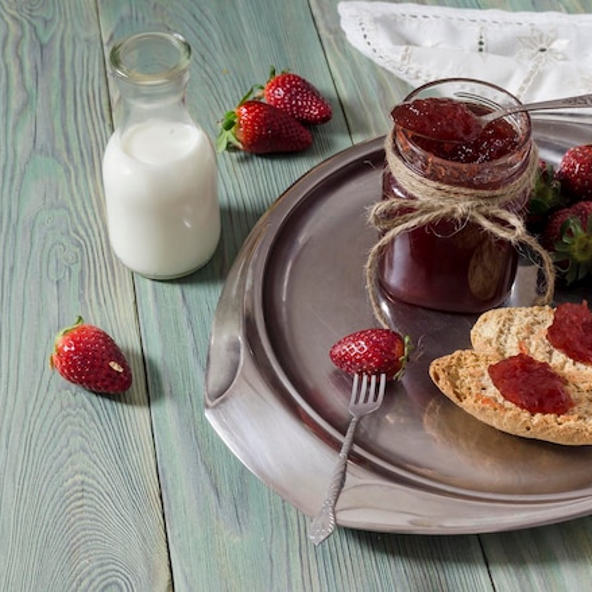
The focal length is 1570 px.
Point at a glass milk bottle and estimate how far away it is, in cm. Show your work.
Position in the image: (159, 162)
Edge pixels: (146, 33), (167, 278)
Size in the image = √((167 − 146)² + (278 − 33)²) = 246 px
Actual size ≈ 12.7 cm
Distance from the camera = focal length × actual size / size in the image = 1570 × 12.7 / 246 = 81.1 cm
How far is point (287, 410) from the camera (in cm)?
76.2
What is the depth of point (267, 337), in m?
0.800
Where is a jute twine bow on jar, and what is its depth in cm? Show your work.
Position in the image: (453, 211)
Edge pixels: (368, 217), (522, 219)
Size in the image = √((522 − 368)² + (219 − 217)²) = 154 px
Actual size ≈ 7.5 cm
Distance from the camera = focal length × actual size / size in the image = 1570 × 7.5 / 154 = 76.5 cm
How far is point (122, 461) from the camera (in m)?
0.767
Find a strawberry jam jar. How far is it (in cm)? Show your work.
Position in the image: (459, 167)
Edge pixels: (445, 310), (467, 81)
Size in the image = √((467 − 445)² + (310 − 81)²) = 230 px
Actual size ≈ 11.5 cm
Distance from the camera = focal length × actual size / size in the image = 1570 × 11.5 / 230 = 78.5 cm
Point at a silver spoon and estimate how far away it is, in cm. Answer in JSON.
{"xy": [579, 101], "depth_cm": 78.3}
